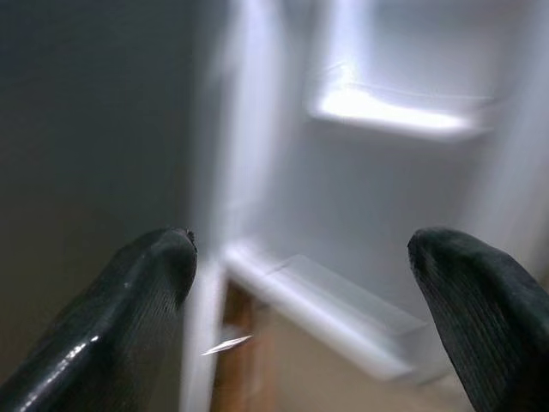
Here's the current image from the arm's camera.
Camera-to-pixel 124,355 range? No need to be exact.
Answer:
Its depth is about 6 cm.
What is the true 3D distance from pixel 111,377 to pixel 444,251? No need to be exact.
Answer:
8 cm or so.
Pixel 483,270 and pixel 124,355: distance? No need to be exact.
Answer:
approx 7 cm
Could you work out the distance between pixel 183,294 and pixel 419,281? No need to be exact.
Answer:
7 cm
